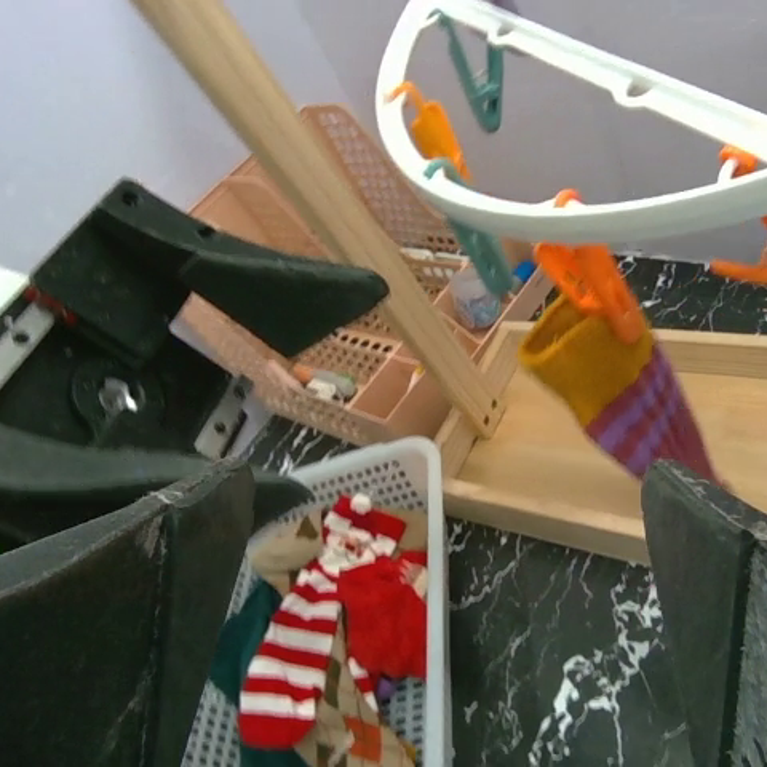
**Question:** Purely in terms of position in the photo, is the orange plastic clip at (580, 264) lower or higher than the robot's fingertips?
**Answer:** Higher.

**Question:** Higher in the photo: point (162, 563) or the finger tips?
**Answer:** The finger tips.

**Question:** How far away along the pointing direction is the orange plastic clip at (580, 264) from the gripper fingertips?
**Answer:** 12.4 cm forward.

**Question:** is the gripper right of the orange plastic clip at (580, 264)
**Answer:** no

